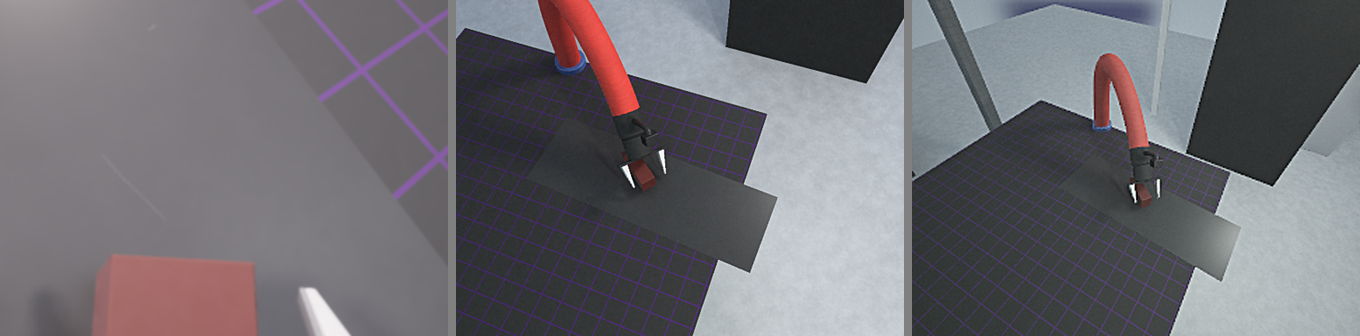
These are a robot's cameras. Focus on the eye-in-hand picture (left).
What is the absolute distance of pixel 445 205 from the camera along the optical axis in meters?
0.214

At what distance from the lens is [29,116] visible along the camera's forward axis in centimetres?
16.7

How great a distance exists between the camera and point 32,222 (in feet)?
0.513

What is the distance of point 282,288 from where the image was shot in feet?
0.587

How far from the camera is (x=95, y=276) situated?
158 millimetres

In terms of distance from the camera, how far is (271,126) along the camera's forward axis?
19.9 cm

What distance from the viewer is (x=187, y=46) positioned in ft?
0.651
